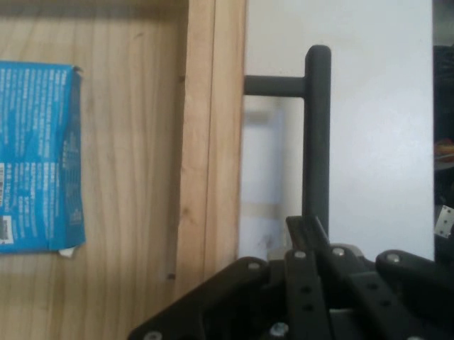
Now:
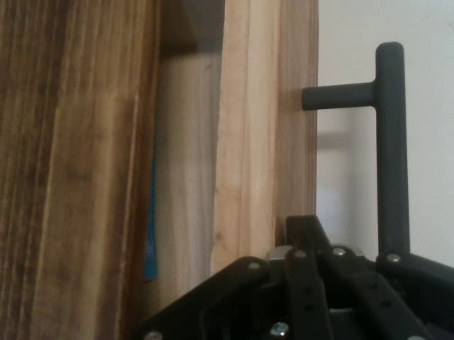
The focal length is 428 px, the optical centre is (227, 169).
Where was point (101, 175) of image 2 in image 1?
out of view
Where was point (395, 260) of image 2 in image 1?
on the gripper
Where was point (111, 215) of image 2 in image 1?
out of view
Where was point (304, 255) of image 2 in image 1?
on the gripper
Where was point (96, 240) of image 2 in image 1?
out of view
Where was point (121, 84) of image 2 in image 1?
out of view
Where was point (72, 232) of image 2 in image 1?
out of view
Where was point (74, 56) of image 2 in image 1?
out of view
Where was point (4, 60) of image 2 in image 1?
out of view
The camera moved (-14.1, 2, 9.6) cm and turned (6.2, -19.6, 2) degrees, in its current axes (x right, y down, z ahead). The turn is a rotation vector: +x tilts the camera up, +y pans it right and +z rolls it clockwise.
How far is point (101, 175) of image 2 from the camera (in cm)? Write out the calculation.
Match in image 1: out of view, so can't triangulate
Estimated depth ≈ 21.5 cm
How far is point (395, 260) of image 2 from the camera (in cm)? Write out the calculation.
Match in image 1: it moves with the camera, so can't triangulate
Estimated depth ≈ 13.5 cm
